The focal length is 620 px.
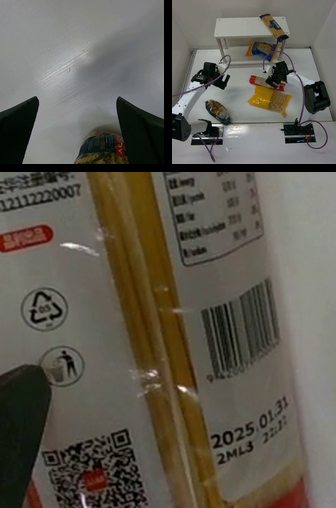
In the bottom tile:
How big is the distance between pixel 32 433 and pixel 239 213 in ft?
0.240

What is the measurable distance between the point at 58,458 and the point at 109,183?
0.235ft

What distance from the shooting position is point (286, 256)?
7.35 inches

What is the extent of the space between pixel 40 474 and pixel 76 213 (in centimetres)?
7.0

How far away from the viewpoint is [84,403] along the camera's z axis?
0.162m

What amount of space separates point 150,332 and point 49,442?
38 millimetres

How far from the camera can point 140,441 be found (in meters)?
0.167

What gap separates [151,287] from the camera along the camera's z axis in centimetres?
15.4

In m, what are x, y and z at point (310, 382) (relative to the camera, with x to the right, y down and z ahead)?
(0.047, 0.014, 0.203)

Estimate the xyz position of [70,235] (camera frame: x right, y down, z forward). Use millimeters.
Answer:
(-23, -25, 147)

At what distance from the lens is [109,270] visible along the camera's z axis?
5.96 inches

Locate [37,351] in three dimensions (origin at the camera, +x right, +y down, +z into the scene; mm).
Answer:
(-31, 3, 155)

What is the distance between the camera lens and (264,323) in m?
0.170

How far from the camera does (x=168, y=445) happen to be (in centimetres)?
16.9

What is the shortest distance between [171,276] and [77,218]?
2.7cm

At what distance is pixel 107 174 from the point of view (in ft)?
0.469

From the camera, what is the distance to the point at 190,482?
0.174 meters
